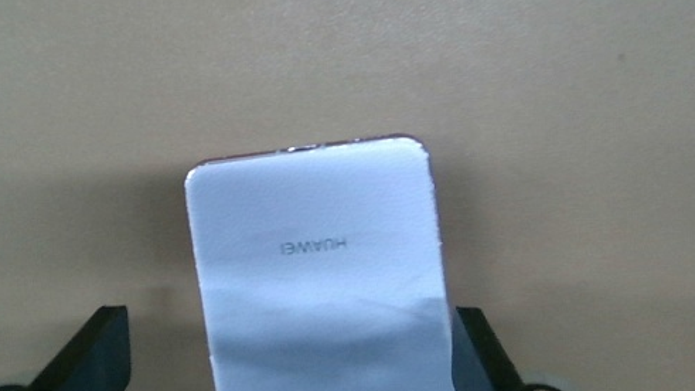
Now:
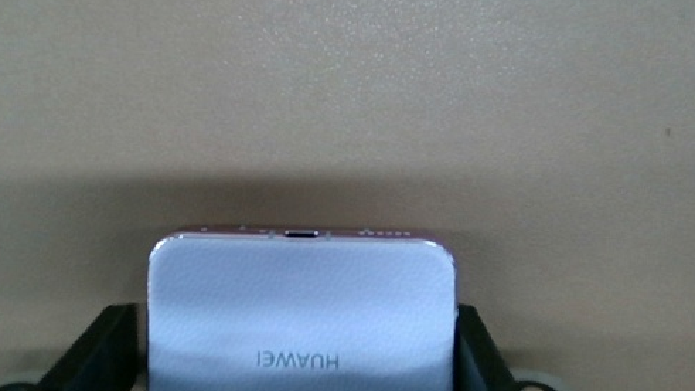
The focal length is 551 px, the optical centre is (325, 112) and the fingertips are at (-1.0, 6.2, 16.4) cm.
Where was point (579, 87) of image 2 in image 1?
[547, 21]
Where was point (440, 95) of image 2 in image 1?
[431, 33]
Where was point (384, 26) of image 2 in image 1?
out of view
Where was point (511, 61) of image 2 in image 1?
[489, 3]
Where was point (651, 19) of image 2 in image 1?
out of view
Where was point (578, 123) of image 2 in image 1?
[547, 52]
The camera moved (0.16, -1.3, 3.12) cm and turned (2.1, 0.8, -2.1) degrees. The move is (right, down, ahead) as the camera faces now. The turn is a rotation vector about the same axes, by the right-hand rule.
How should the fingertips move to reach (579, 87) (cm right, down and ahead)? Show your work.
Same point in image 1: (547, 21)
Lens distortion: small
Corrected for the turn = (547, 21) rotated by (-2.1, -0.8, 2.1) degrees = (540, 50)
Parallax in x = 540 − 579 = -39 px
Pixels from centre = 540 − 325 = 215 px
Depth = (focal length × move right − pixels from centre × move ahead) / parallax = (551 × 0.16 − 215 × 3.12) / (-39) = (88.16 − 670.8) / (-39) = -582.64 / (-39) = 14.9 cm
Right of the camera = (x − centre x) × depth / focal length = (579 − 325) × 14.9 / 551 = 6.9 cm
Down from the camera = (y − centre y) × depth / focal length = (87 − 112) × 14.9 / 551 = -0.7 cm
From the fingertips = (right, down, depth) − fingertips = (6.9, -0.7, 14.9) − (-1.0, 6.2, 16.4) = (7.9, -6.9, -1.5) cm
If I closed now, would that point be between the fingertips? no
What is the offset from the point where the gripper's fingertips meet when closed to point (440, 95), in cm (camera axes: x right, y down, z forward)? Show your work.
Same point in image 1: (431, 33)
Lens distortion: small
Corrected for the turn = (431, 33) rotated by (-2.1, -0.8, 2.1) degrees = (425, 57)
Parallax in y = 57 − 95 = -38 px
Pixels from centre = 57 − 112 = -55 px
Depth = (focal length × move down − pixels from centre × move ahead) / parallax = (551 × (-1.3) − (-55) × 3.12) / (-38) = (-716.3 − (-171.6)) / (-38) = -544.7 / (-38) = 14.3 cm
Right of the camera = (x − centre x) × depth / focal length = (440 − 325) × 14.3 / 551 = 3.0 cm
Down from the camera = (y − centre y) × depth / focal length = (95 − 112) × 14.3 / 551 = -0.4 cm
From the fingertips = (right, down, depth) − fingertips = (3.0, -0.4, 14.3) − (-1.0, 6.2, 16.4) = (4.0, -6.6, -2.1) cm
If I closed now, would that point be between the fingertips? no
